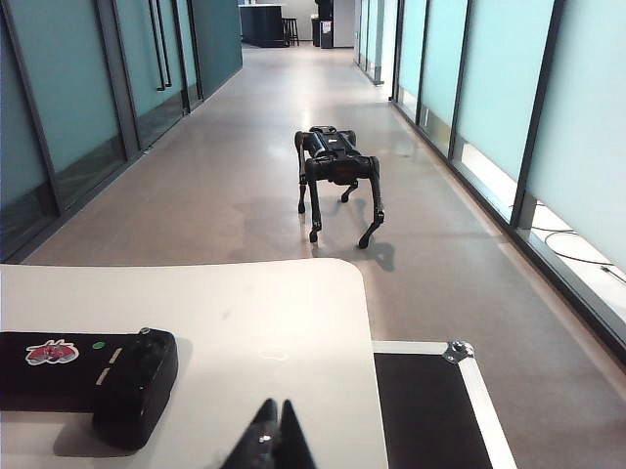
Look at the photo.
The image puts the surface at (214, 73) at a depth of 5.25 m.
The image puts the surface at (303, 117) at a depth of 4.35 m.
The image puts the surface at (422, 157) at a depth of 3.29 m.
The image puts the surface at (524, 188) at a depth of 2.04 m.
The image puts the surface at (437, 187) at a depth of 2.76 m.
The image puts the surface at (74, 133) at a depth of 2.42 m.
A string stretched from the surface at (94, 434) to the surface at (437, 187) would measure 2.61 m.
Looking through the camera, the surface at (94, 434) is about 0.36 m away.
